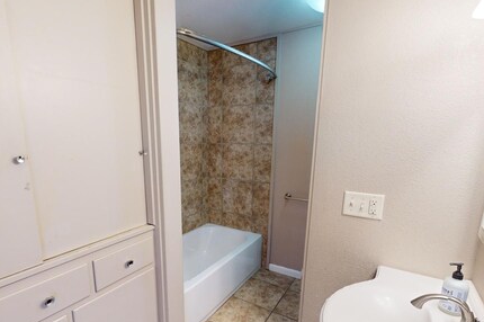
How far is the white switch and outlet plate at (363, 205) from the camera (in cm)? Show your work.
Endpoints: (342, 203), (384, 207)
Real span ≈ 18.9 cm
Apparent span = √((384 − 342)² + (207 − 203)²) = 42 px
Focal length ≈ 260 px
Distance from the camera = focal length × real span / apparent span = 260 × 18.9 / 42 = 117.0 cm
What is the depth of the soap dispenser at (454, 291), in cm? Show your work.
Endpoints: (463, 263), (446, 313)
Real span ≈ 18.0 cm
Apparent span = √((463 − 446)² + (313 − 263)²) = 53 px
Distance from the camera = focal length × real span / apparent span = 260 × 18.0 / 53 = 88.3 cm
